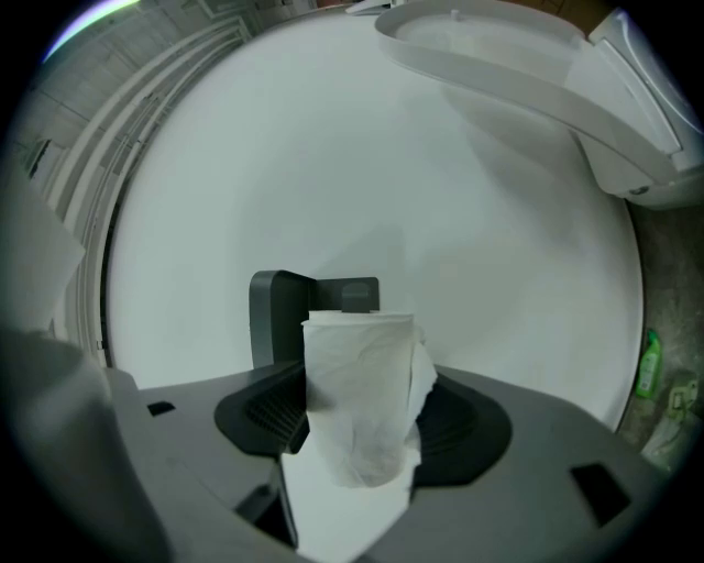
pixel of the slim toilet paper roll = x=361, y=396
